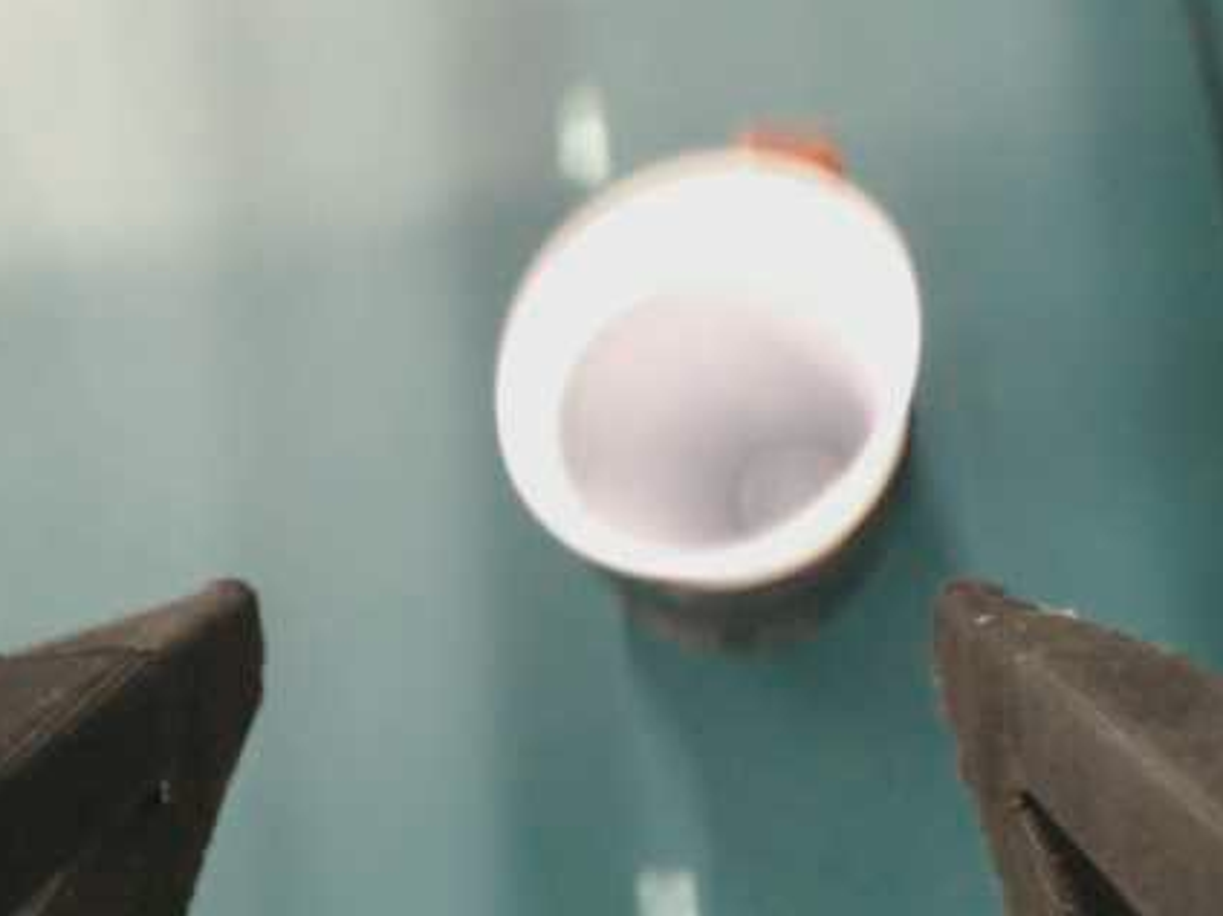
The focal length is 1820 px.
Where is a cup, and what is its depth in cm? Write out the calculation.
Location: (712, 333)
Edge pixels: (495, 394), (912, 394)
Span in the image = 912 - 495 = 417 px
Real span: about 8.2 cm
Distance from the camera = focal length * real span / span in the image = 1820 * 8.2 / 417 = 35.8 cm
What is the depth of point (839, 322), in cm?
36.6
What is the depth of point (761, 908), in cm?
40.7
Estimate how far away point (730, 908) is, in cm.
40.7
